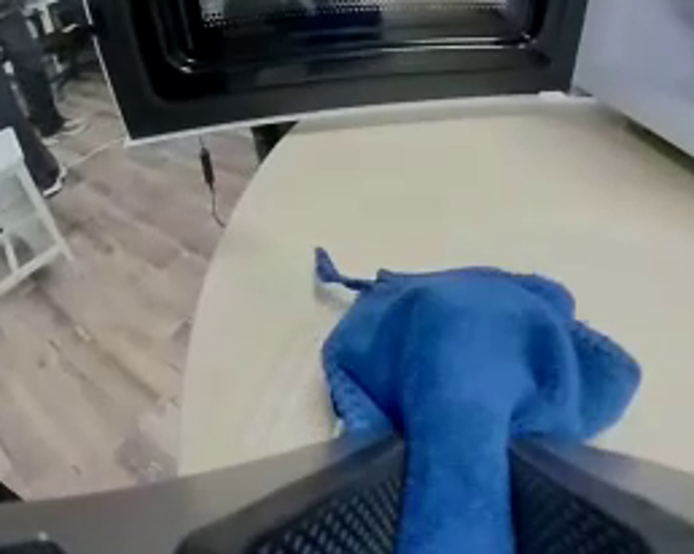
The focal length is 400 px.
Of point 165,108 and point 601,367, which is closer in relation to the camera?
point 601,367

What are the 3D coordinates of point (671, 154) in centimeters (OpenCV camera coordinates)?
(23.8, -9.0, 23.0)

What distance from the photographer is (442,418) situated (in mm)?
104

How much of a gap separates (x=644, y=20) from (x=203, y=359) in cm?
39.0

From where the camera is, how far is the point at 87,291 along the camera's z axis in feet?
4.497

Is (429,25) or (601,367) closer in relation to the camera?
(601,367)

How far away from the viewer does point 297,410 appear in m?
0.146

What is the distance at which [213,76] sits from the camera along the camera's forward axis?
260 mm

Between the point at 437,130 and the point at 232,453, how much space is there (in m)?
0.241

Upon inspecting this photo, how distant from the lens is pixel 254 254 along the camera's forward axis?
0.207 metres

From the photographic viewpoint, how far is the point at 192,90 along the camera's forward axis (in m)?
0.264

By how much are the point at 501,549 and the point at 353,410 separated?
5.8 cm

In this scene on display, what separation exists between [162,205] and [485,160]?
165.5 cm

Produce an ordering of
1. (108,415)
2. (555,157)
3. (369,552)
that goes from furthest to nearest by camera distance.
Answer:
(108,415) > (555,157) > (369,552)

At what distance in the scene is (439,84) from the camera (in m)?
0.273

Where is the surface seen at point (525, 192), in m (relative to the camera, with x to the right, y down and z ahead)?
(0.103, -0.049, 0.217)

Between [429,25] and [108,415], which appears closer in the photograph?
[429,25]

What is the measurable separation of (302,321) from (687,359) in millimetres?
163

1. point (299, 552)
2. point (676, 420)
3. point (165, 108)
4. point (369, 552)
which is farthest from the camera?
point (165, 108)

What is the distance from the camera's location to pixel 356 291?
0.180 metres

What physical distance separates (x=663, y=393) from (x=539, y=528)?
0.084 meters

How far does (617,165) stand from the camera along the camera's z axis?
0.227m

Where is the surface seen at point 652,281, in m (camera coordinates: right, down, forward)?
(0.145, 0.005, 0.159)
